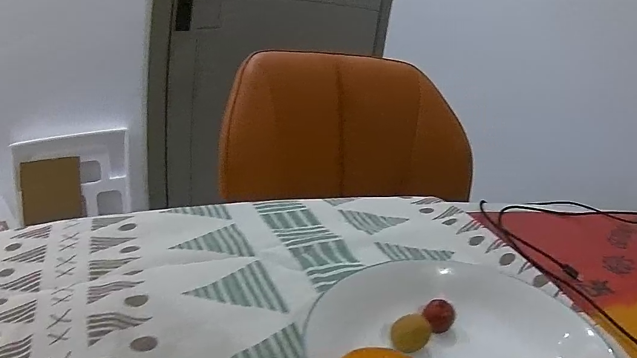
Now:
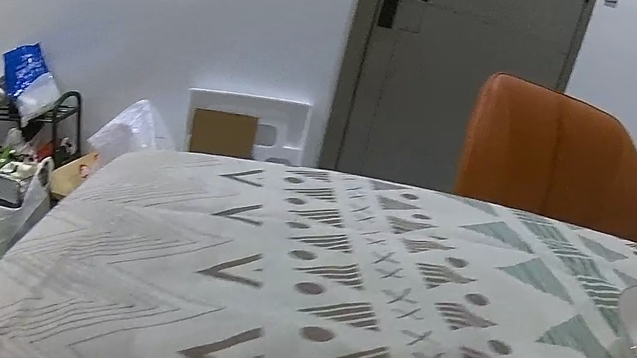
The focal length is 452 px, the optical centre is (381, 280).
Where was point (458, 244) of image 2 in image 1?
[152, 274]
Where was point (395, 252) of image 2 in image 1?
[73, 308]
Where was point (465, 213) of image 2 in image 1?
[187, 228]
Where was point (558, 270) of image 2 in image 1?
[282, 268]
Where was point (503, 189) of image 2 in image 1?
[277, 176]
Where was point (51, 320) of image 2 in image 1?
out of view
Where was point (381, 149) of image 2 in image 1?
[206, 154]
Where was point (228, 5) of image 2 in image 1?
[29, 50]
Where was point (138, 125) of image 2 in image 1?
out of view
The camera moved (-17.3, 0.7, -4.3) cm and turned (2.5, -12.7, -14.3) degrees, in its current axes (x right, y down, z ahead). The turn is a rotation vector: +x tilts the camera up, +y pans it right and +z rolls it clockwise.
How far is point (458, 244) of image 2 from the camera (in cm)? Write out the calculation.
Match in image 1: (152, 274)
Lens distortion: too large to triangulate
Depth ≈ 40.6 cm
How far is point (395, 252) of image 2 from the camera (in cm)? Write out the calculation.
Match in image 1: (73, 308)
Lens distortion: too large to triangulate
Depth ≈ 36.4 cm
